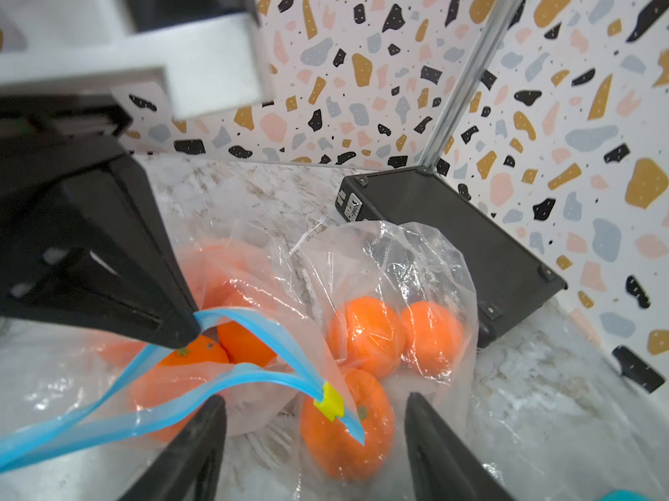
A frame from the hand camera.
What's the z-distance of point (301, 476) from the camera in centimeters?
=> Approximately 23.5 cm.
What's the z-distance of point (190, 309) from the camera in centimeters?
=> Approximately 12.2 cm.
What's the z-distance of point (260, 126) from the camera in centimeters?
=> Approximately 58.2 cm.
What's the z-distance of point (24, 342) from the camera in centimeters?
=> Approximately 23.7 cm.
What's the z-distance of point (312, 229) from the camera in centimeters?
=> Approximately 45.0 cm.
